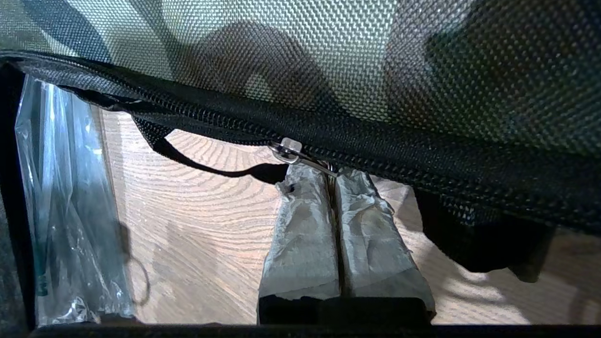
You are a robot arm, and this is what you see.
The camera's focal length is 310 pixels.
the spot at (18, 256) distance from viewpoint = 47.2 centimeters
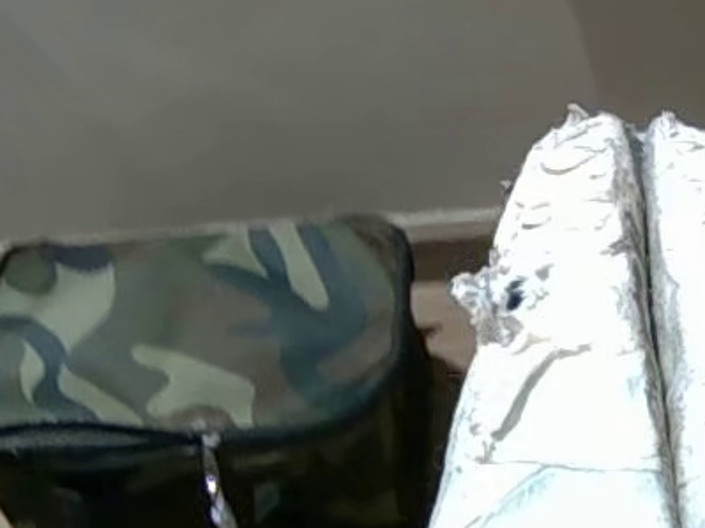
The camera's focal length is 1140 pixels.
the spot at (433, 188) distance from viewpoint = 99.1 centimeters
